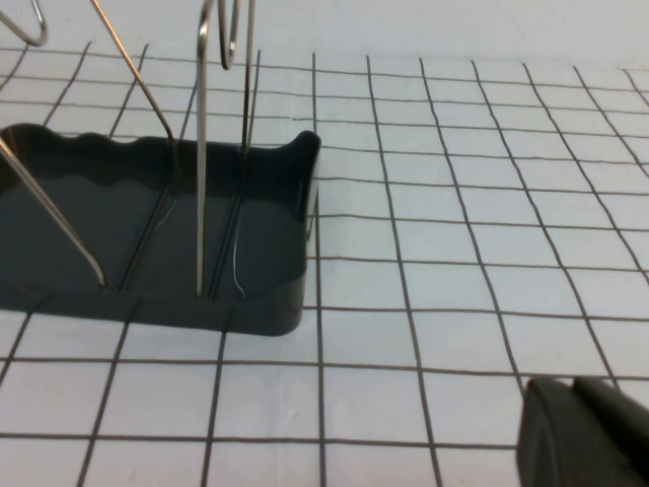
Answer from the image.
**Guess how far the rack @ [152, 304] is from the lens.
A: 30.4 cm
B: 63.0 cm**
A: 30.4 cm

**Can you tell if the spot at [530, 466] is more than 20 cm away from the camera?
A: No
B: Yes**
A: No

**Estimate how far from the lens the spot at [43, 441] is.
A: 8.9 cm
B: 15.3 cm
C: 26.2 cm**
C: 26.2 cm

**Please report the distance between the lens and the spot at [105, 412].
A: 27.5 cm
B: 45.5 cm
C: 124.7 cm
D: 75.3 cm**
A: 27.5 cm

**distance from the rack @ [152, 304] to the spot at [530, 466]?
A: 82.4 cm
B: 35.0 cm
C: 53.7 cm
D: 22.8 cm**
D: 22.8 cm

